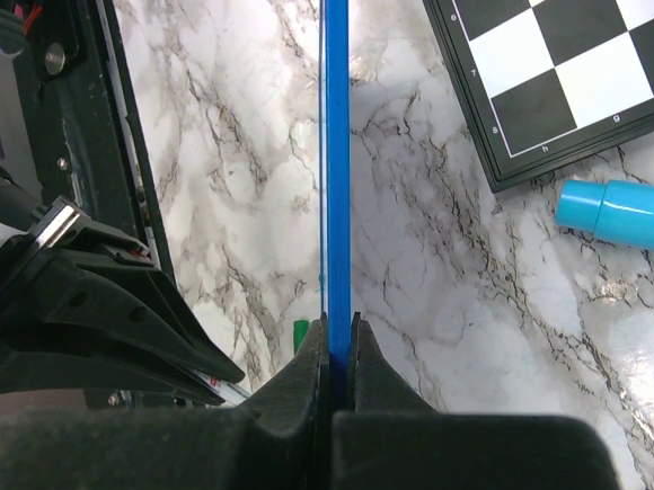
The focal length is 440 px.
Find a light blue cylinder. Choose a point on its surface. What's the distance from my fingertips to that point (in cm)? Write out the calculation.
Where the fingertips would meet: pixel (345, 331), depth: about 14.9 cm
Light blue cylinder: pixel (648, 220), depth: about 21.1 cm
Ahead = object depth - fingertip depth = 21.1 - 14.9 = 6.2 cm
Right of the fingertips: about 14.3 cm
Down from the fingertips: about -4.5 cm
Distance = sqrt(ahead^2 + right^2 + down^2) = sqrt(6.2^2 + 14.3^2 + (-4.5)^2) = 16.2 cm
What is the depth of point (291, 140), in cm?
32.9
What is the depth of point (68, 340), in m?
0.186
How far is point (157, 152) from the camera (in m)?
0.389
